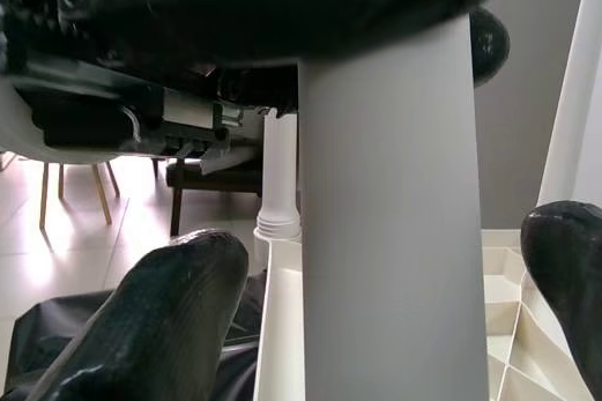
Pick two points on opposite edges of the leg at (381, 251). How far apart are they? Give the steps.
Actual span ≈ 3.4 cm
Edges: (303, 255), (480, 246)
Span in pixels = √((480 − 303)² + (255 − 246)²) = 177 px
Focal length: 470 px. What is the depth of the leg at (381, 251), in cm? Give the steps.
Distance from the camera = focal length × actual span ÷ span in pixels = 470 × 3.4 ÷ 177 = 9.0 cm
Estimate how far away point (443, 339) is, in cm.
8.3
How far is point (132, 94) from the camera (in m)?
0.11
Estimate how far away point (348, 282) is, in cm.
8.4
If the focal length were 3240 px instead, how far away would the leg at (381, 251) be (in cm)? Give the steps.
Distance from the camera = focal length × actual span ÷ span in pixels = 3240 × 3.4 ÷ 177 = 62.2 cm
